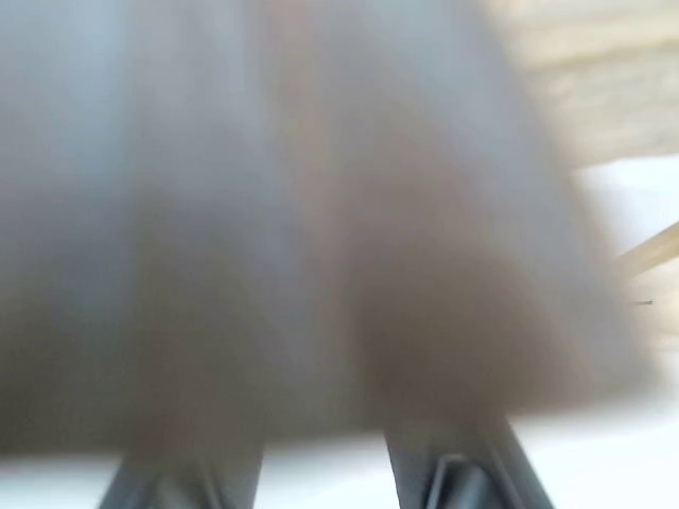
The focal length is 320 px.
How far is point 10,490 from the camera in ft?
0.440

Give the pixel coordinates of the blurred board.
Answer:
(318,212)

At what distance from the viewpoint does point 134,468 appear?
0.210 feet

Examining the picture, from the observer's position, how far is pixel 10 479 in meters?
0.135
